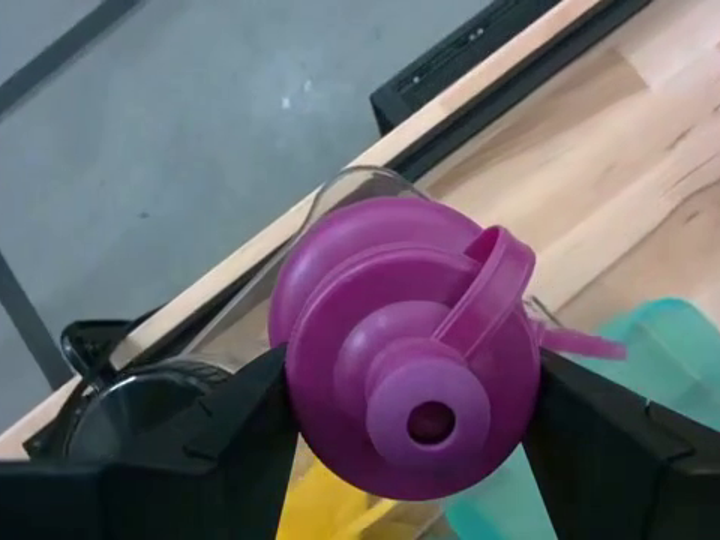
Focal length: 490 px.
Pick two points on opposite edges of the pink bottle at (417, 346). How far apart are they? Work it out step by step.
True span ≈ 6.3 cm
Endpoints: (310, 230), (513, 449)
Apparent span = √((513 − 310)² + (449 − 230)²) = 299 px
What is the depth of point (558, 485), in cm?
8.4
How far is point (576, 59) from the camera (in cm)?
35.6
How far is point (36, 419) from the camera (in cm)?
37.9
